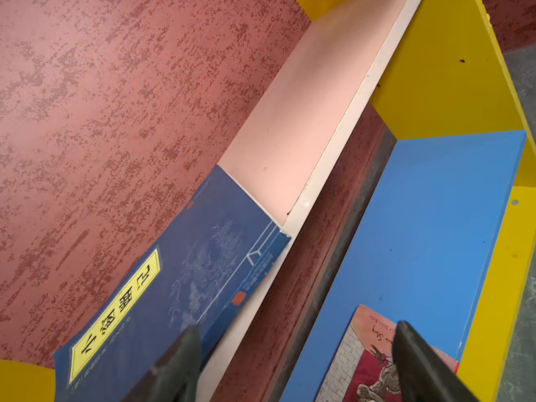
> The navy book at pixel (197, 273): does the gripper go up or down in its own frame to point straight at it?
down
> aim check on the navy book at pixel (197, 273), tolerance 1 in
no
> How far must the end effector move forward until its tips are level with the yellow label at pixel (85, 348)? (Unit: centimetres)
6.8
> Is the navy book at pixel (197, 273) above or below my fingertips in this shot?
above
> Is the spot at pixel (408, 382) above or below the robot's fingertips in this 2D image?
below
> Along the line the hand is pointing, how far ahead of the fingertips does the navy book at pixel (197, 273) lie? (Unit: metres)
0.060
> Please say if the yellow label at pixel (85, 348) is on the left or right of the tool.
left
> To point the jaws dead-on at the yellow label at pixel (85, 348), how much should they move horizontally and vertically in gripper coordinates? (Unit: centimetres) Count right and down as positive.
(-15.0, 10.2)
